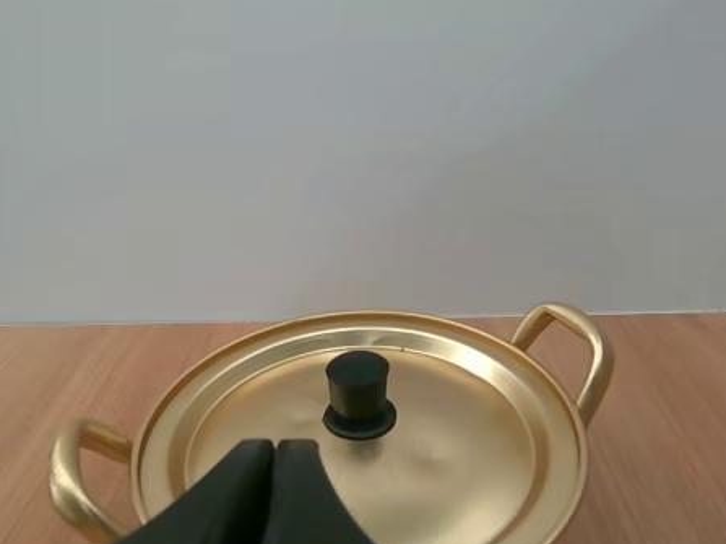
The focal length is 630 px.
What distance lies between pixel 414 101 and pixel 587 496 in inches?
9.28

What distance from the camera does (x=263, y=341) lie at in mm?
293

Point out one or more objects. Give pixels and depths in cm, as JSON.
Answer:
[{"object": "wooden worktop", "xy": [725, 486], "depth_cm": 29.3}, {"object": "black knob", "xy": [359, 392], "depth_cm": 21.6}, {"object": "golden pot", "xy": [595, 377], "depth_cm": 24.3}]

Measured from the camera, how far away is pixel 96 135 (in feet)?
1.284

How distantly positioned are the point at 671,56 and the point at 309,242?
0.242 m

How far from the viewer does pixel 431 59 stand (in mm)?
369

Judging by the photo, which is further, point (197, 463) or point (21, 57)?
point (21, 57)

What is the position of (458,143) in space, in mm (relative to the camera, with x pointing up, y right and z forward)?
(78, 58, 392)

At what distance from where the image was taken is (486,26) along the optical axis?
14.18 inches

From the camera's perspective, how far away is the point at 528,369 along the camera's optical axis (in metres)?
0.253

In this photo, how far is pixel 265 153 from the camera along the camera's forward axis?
39.6 cm

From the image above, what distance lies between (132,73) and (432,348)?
0.243m

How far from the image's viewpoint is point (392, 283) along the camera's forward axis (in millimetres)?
440

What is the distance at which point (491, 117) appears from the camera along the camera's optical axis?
0.384 meters

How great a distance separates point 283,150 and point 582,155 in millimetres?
184

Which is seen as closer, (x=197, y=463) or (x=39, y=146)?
(x=197, y=463)

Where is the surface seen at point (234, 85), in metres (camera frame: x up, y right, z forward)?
(0.110, -0.076, 0.376)

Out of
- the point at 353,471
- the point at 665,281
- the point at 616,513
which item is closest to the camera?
the point at 353,471
